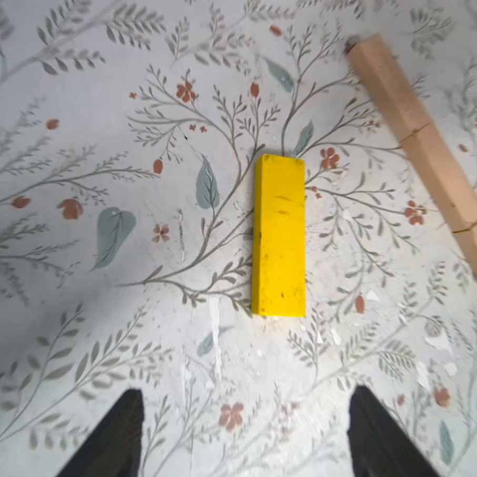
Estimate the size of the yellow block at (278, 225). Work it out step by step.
Real size ≈ 8.8 cm
Opposite edges: (278, 156), (278, 315)
Size in pixels = 315 - 156 = 159 px
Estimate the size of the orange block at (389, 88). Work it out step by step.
Real size ≈ 7.2 cm
Opposite edges: (361, 41), (415, 130)
Size in pixels = sqrt((415 - 361)^2 + (130 - 41)^2) = 104 px
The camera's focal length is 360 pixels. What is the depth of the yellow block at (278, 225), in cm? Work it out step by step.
Depth = focal length * real size / size in pixels = 360 * 8.8 / 159 = 19.9 cm
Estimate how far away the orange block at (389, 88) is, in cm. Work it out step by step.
Depth = focal length * real size / size in pixels = 360 * 7.2 / 104 = 24.9 cm
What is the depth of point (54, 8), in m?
0.212
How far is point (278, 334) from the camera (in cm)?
21.0
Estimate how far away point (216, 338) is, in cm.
19.9
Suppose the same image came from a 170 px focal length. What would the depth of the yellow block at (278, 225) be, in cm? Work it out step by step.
Depth = focal length * real size / size in pixels = 170 * 8.8 / 159 = 9.4 cm
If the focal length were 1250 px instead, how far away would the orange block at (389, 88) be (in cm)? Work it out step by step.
Depth = focal length * real size / size in pixels = 1250 * 7.2 / 104 = 86.5 cm
